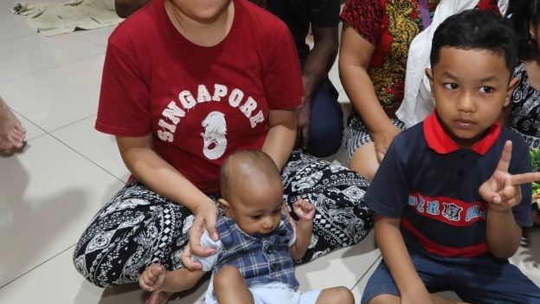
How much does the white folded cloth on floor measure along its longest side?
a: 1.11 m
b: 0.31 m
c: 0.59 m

c

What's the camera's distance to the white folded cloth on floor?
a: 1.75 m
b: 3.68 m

b

